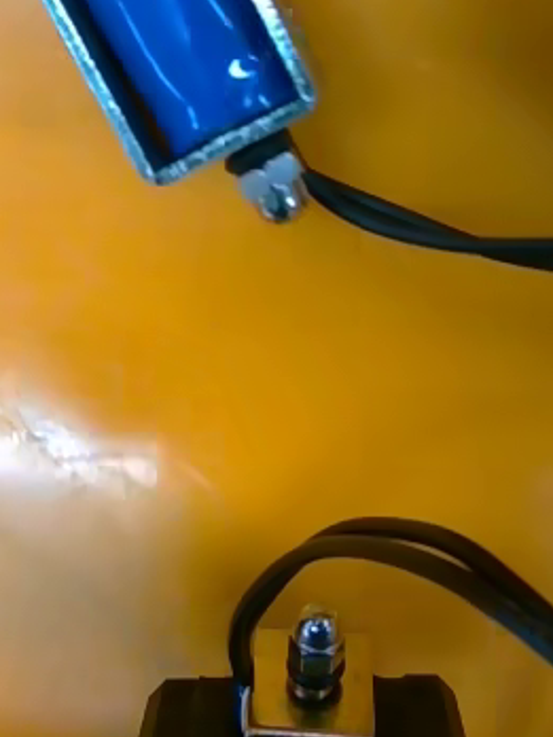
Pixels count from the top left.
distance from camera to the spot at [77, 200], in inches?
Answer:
3
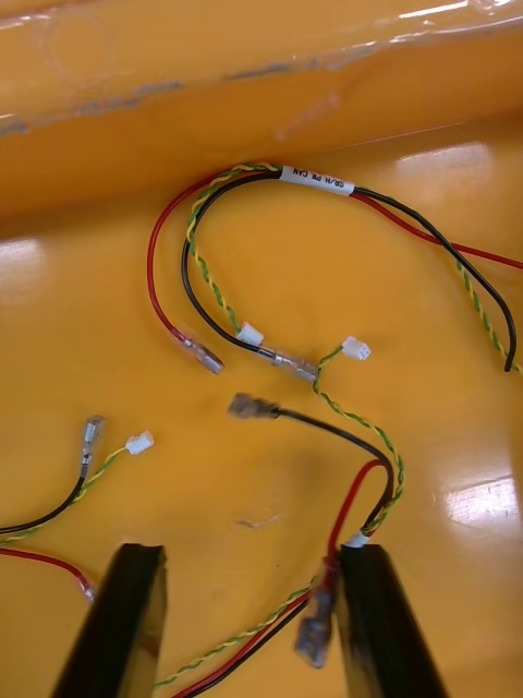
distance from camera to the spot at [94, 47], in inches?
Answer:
3
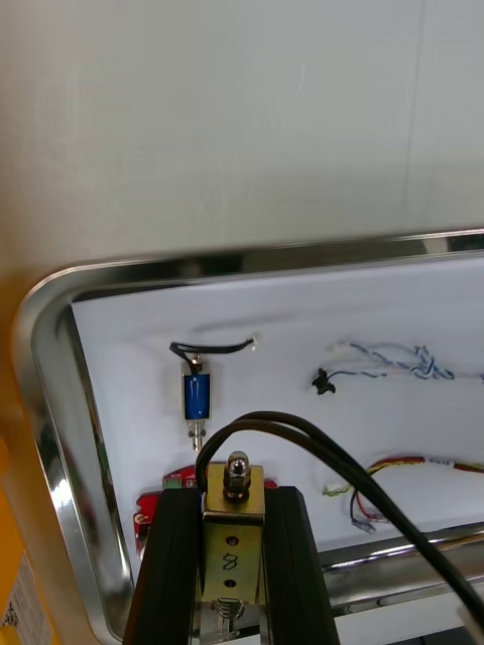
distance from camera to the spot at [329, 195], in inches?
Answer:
8
